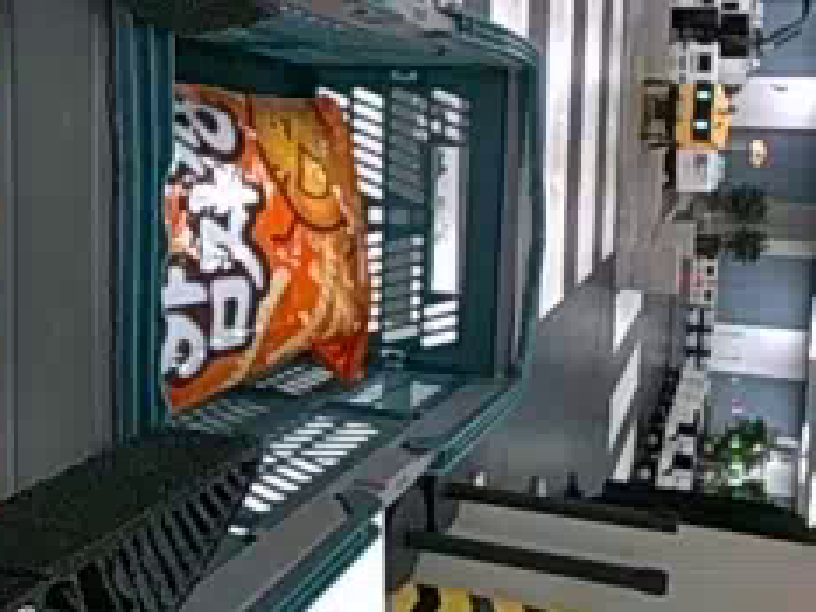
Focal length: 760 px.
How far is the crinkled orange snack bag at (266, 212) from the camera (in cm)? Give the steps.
Actual span ≈ 12.8 cm
Edge pixels: (266, 99), (266, 372)
Apparent span = 372 − 99 = 273 px
Depth = focal length × actual span / apparent span = 760 × 12.8 / 273 = 35.6 cm
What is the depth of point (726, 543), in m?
2.817
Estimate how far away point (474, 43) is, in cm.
40.5
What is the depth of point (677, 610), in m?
2.498
